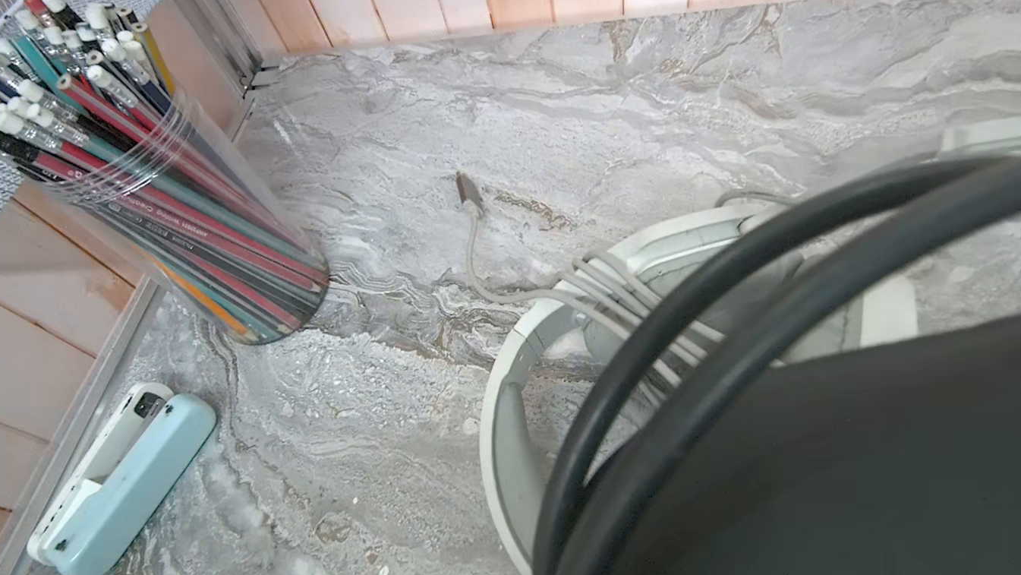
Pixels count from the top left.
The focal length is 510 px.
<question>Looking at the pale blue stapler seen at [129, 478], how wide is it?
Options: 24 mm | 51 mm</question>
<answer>51 mm</answer>
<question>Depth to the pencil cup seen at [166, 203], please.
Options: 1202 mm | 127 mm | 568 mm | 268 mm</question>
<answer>268 mm</answer>
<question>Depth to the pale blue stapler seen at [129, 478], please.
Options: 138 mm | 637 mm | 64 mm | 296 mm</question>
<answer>296 mm</answer>
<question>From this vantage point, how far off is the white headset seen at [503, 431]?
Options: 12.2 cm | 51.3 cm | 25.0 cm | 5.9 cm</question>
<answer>25.0 cm</answer>
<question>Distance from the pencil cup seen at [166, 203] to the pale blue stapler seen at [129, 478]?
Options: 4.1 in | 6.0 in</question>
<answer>6.0 in</answer>
